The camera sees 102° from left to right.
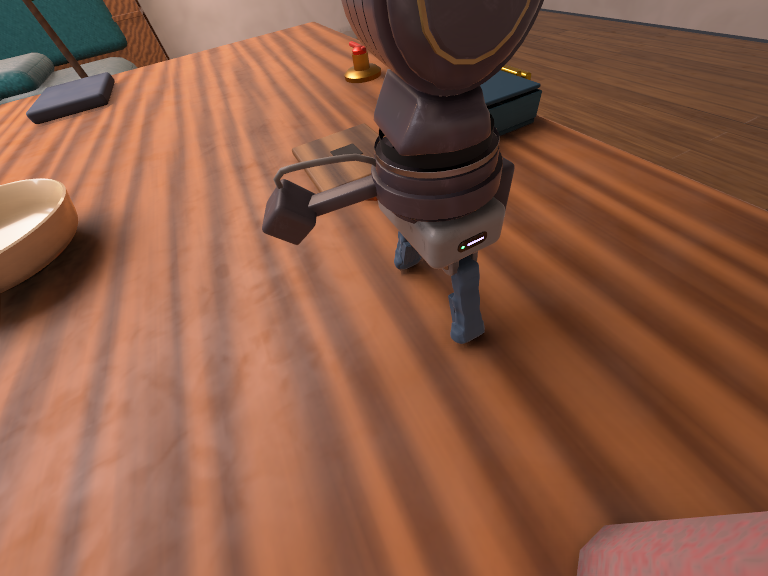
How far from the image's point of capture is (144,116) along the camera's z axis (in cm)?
64.9

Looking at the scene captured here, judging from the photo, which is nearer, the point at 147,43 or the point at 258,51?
the point at 258,51

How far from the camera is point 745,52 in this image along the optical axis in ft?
7.25

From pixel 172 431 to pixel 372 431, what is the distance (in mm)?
141

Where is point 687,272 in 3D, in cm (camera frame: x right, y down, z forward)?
(24.1, -1.2, 24.5)

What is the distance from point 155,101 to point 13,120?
38.3 centimetres

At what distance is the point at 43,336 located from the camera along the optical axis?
0.29m

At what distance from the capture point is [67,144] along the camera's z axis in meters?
0.60

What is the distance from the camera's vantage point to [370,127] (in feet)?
1.58

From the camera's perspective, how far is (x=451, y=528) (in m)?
0.16

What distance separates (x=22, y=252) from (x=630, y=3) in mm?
4583

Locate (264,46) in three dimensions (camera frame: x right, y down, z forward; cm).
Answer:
(-35.5, -71.6, 91.6)

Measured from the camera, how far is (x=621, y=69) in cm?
228.9

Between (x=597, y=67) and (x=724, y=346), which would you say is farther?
(x=597, y=67)

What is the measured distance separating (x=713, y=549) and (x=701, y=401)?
147 mm

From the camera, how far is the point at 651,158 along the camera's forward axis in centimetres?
156.8

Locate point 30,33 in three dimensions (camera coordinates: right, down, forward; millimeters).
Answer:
(-2750, -1980, 2401)

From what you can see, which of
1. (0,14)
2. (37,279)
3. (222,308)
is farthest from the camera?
(0,14)

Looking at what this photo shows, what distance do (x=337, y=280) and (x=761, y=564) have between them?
0.26 m

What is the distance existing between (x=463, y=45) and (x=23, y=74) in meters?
3.24

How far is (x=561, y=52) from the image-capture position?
2661 millimetres

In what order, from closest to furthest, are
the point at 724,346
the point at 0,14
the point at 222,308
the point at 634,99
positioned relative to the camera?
the point at 724,346
the point at 222,308
the point at 634,99
the point at 0,14
